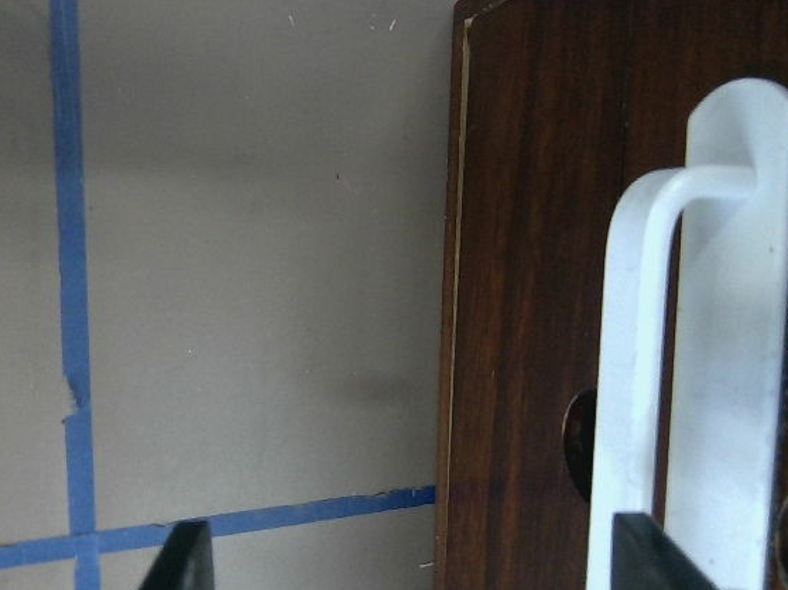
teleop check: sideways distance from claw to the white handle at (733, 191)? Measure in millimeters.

75 millimeters to the right

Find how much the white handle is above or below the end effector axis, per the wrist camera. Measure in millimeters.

83 millimeters up

